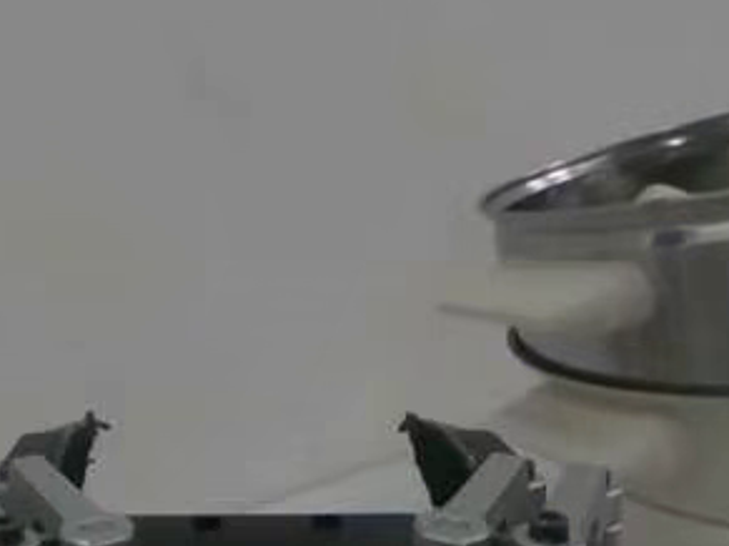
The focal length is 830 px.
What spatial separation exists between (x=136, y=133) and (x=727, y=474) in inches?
18.85

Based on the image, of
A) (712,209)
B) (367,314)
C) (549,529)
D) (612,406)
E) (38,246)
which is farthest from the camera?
(367,314)

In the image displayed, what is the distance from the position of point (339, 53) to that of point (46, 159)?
0.831ft

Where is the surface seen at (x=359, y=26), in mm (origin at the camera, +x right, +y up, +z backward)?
(-7, 201, -677)

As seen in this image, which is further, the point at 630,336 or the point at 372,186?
the point at 372,186

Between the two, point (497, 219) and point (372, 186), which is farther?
point (372, 186)

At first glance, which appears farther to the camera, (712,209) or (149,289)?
(149,289)

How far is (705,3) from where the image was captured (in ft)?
2.490

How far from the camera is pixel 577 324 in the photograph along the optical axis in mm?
321

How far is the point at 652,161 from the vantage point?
0.509 metres

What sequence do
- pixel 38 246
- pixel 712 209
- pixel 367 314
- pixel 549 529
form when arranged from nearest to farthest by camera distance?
pixel 549 529, pixel 712 209, pixel 38 246, pixel 367 314

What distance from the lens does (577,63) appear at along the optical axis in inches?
28.96

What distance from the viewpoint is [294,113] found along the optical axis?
0.675 meters

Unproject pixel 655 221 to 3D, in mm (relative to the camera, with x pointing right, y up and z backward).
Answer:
(99, 18, -312)

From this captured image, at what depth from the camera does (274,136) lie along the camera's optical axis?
673 mm

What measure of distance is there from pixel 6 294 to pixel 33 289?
0.075ft

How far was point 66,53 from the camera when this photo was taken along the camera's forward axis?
616mm

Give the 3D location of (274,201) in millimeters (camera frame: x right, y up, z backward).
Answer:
(-77, 59, -682)

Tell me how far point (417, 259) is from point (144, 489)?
12.05 inches

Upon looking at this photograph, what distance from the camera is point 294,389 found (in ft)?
2.345

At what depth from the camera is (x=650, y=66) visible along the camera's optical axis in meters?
0.755

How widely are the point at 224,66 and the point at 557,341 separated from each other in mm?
396
